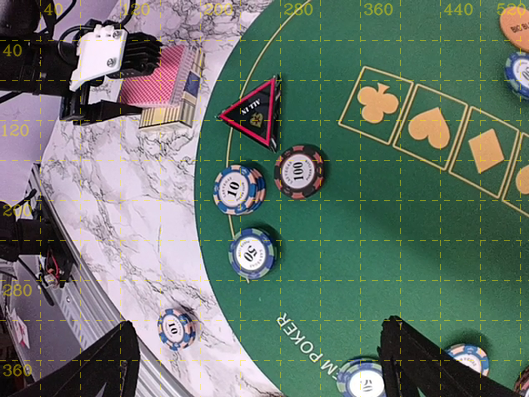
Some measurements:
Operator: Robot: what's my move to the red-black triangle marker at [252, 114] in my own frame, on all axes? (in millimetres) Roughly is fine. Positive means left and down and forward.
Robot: [5, -47, 178]
